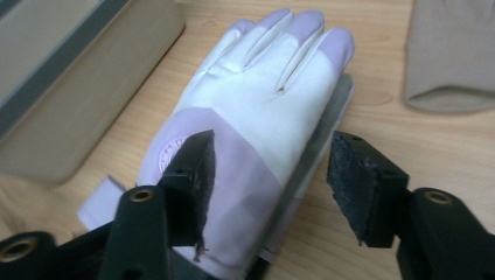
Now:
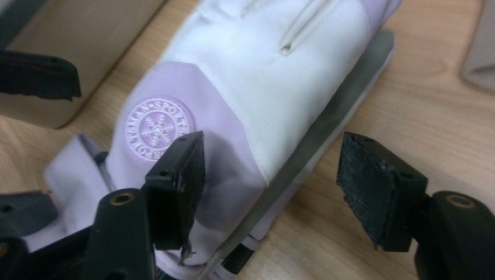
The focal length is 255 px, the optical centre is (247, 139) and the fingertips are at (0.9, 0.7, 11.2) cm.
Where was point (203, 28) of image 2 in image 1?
[213, 81]
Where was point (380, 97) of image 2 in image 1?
[349, 123]
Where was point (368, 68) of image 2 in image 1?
[337, 103]
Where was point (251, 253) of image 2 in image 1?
[268, 266]
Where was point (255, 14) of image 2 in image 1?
[252, 69]
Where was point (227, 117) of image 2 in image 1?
[241, 145]
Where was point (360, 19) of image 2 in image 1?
[328, 67]
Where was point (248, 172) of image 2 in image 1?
[265, 182]
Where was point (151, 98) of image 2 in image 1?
[178, 136]
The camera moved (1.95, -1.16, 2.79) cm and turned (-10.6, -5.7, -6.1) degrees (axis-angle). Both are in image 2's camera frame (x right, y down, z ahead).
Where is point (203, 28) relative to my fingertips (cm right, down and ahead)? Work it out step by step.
Match in image 1: (213, 81)
Lens distortion: small
Without the rotation = (213, 81) rotated by (10.6, 5.7, 6.1) degrees = (247, 27)
Disparity in x = 247 - 203 = 44 px
Pixels from centre = 247 - 247 = 0 px
Depth = (focal length * move right - pixels from centre * move ahead) / disparity = (255 * 1.95 - 0 * 2.79) / 44 = (497.25 - 0) / 44 = 497.25 / 44 = 11.3 cm
Right of the camera = (x - centre x) * depth / focal length = (203 - 247) * 11.3 / 255 = -1.9 cm
Down from the camera = (y - centre y) * depth / focal length = (28 - 139) * 11.3 / 255 = -4.9 cm
From the fingertips = (right, down, depth) - fingertips = (-1.9, -4.9, 11.3) - (0.9, 0.7, 11.2) = (-2.8, -5.6, 0.1) cm
Would closing now pinch that exact spot? no
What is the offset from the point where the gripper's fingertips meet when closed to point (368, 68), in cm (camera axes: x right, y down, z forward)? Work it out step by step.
Match in image 1: (337, 103)
Lens distortion: small, but there's too little parallax to triangulate reliably
Depth by eye ≈ 14.6 cm
Right of the camera = (x - centre x) * depth / focal length = (368 - 247) * 14.6 / 255 = 6.9 cm
Down from the camera = (y - centre y) * depth / focal length = (68 - 139) * 14.6 / 255 = -4.1 cm
From the fingertips = (right, down, depth) - fingertips = (6.9, -4.1, 14.6) - (0.9, 0.7, 11.2) = (6.0, -4.8, 3.4) cm
Would closing now pinch that exact spot? no
